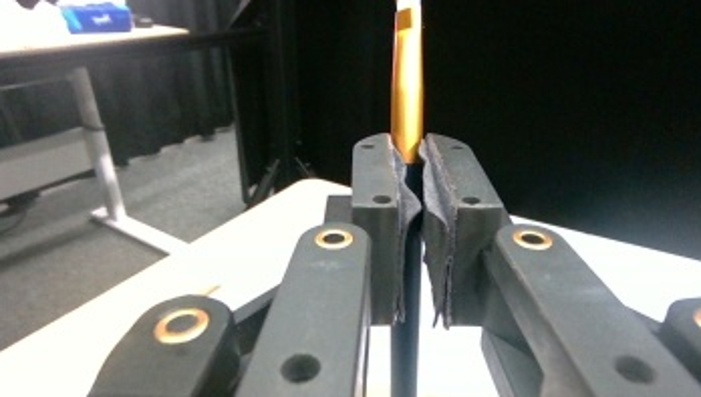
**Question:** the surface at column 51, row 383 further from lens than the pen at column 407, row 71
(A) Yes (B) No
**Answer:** (A)

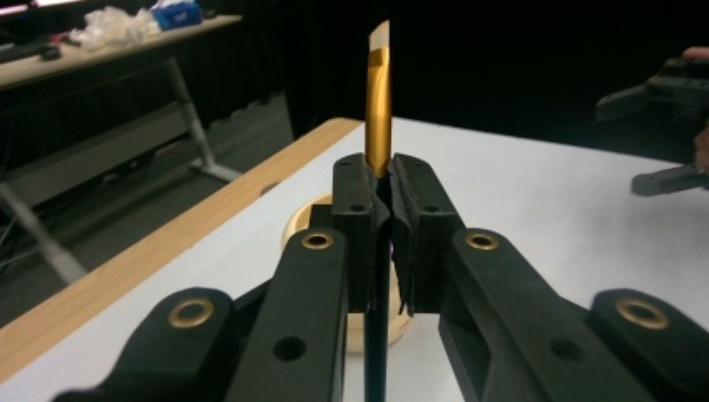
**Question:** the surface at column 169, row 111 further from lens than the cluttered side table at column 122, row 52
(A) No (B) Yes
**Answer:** (B)

